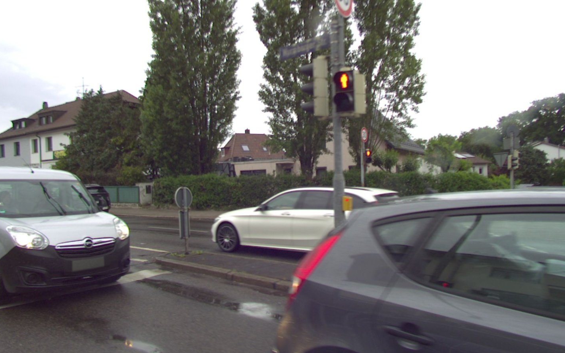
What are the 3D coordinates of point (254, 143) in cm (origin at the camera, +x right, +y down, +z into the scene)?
(-401, -443, 5578)

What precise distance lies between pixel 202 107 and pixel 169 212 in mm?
5710

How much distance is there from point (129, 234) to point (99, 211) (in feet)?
2.43

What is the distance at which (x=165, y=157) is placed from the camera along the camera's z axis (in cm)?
2086

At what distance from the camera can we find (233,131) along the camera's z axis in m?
20.7

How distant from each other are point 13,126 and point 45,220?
4840 cm

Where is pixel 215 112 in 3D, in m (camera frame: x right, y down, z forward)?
(-3.59, -3.33, 21.09)

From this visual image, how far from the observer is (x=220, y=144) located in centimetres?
2158

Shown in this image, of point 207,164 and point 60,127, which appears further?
point 60,127

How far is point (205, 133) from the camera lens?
20.7 metres

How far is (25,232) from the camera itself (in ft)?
15.5

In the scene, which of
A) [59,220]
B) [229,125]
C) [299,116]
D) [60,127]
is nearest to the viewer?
[59,220]

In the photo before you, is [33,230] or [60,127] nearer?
[33,230]

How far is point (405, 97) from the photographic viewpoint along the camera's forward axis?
17.8 metres

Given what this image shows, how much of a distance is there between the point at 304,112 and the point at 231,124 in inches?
269

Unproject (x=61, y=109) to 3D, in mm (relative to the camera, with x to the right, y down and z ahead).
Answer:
(-25069, -7373, 43922)

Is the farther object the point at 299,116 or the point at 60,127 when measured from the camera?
the point at 60,127

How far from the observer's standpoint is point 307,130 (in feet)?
58.1

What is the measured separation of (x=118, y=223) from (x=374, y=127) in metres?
16.1

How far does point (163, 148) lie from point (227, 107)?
13.2 feet

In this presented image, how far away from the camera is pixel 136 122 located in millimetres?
24549

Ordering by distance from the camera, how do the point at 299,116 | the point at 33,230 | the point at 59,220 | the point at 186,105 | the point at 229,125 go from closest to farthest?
the point at 33,230 < the point at 59,220 < the point at 299,116 < the point at 186,105 < the point at 229,125

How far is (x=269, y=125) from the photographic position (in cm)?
2103
